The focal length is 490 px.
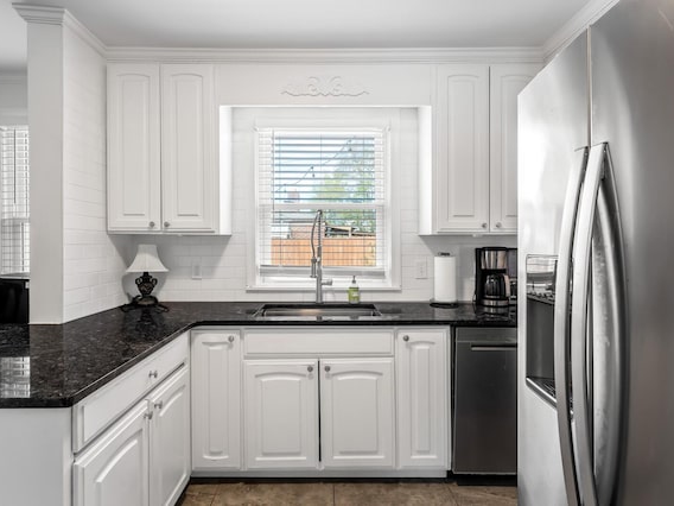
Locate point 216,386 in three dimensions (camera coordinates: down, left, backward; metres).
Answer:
(0.73, 0.66, -2.66)

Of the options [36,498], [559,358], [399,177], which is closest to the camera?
[559,358]

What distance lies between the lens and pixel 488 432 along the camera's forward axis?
8.69 feet

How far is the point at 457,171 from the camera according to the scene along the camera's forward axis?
9.91ft

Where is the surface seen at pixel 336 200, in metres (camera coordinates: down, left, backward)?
(-0.37, 0.01, -3.43)

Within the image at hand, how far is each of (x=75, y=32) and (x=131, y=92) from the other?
1.41ft

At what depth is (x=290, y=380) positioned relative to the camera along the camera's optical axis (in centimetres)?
268

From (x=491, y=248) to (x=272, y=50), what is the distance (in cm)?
182

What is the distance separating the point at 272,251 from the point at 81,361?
1797 millimetres

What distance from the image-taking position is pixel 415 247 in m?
3.37

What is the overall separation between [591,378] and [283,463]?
2.04 metres

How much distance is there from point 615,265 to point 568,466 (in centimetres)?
46

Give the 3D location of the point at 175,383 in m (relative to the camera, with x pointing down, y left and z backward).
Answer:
(0.63, 0.79, -2.37)

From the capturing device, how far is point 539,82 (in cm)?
137

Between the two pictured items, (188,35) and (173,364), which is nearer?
(173,364)

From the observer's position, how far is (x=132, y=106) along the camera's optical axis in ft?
9.71

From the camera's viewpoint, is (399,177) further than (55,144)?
Yes

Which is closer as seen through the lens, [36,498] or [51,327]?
[36,498]

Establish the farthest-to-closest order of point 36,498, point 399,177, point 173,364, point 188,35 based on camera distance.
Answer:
point 399,177, point 188,35, point 173,364, point 36,498

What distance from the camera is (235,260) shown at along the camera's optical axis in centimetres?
335

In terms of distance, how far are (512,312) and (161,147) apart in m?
2.31

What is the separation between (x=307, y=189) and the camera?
11.2 ft

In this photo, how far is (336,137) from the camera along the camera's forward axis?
3.41 metres
